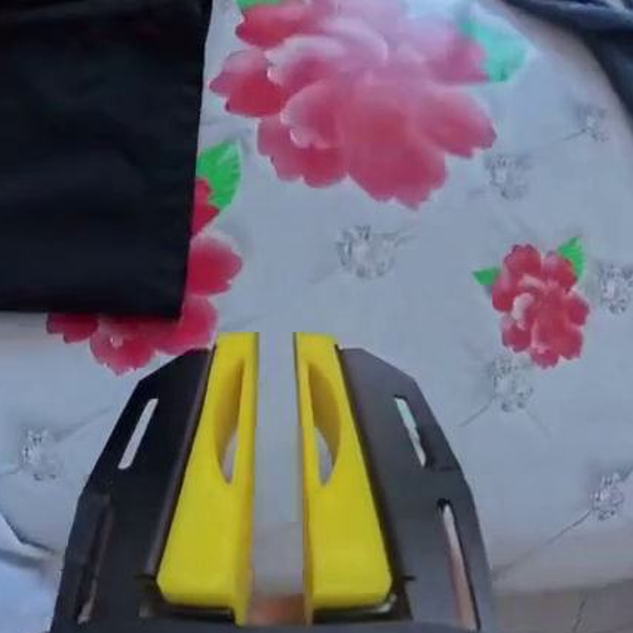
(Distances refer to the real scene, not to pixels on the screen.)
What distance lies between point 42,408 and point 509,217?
292 mm

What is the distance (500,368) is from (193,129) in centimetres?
22.1

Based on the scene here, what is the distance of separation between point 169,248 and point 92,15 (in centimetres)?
19.9

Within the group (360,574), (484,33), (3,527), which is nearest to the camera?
(360,574)

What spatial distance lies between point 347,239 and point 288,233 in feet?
0.105

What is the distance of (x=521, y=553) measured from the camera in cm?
20.5

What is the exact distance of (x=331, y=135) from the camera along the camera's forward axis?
0.232 meters

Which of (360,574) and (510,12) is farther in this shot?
(510,12)

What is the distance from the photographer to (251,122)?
229mm

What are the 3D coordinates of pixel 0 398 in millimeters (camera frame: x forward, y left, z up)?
(191, 182, -45)

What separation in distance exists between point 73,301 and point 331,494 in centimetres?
19.5

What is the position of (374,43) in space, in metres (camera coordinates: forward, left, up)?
(0.245, -0.043, 0.181)

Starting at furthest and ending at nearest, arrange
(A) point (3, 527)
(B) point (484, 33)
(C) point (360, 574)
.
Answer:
1. (B) point (484, 33)
2. (A) point (3, 527)
3. (C) point (360, 574)

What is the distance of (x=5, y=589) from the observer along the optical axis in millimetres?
169

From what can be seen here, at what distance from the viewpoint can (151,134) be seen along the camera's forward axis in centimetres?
22.3

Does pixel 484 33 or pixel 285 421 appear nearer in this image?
pixel 285 421

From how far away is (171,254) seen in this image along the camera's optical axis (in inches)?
8.43

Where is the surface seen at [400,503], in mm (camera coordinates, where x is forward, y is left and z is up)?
(70, -16, -33)

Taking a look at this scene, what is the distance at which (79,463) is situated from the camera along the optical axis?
19.1cm

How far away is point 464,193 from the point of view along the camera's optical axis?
23.3 centimetres

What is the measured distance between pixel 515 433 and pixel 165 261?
0.214 m

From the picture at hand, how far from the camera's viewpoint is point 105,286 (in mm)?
207
